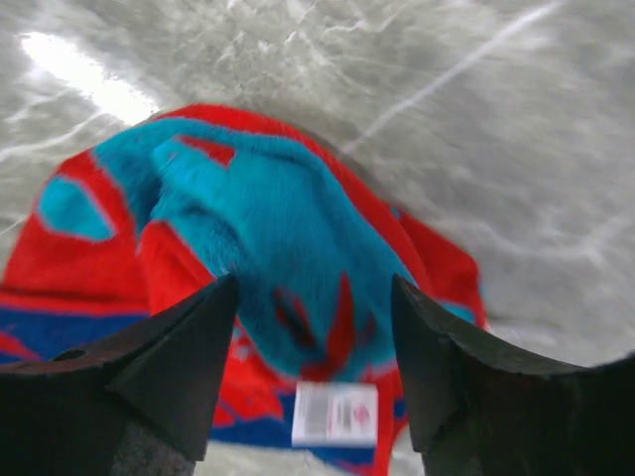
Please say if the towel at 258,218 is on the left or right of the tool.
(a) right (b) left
b

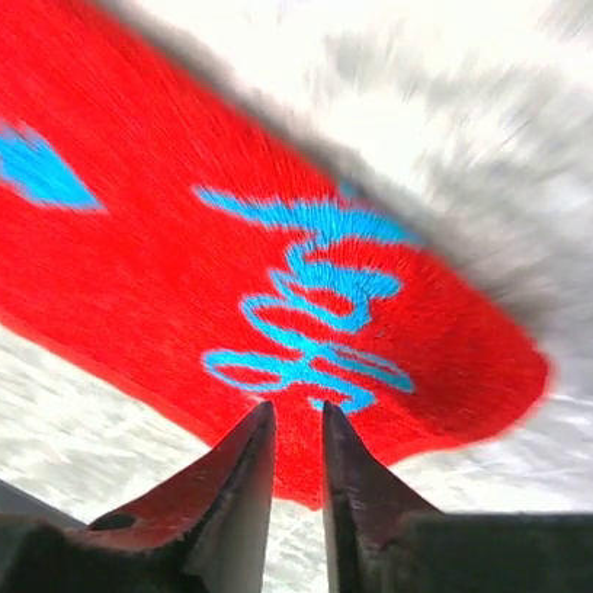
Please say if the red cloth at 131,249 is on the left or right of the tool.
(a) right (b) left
b

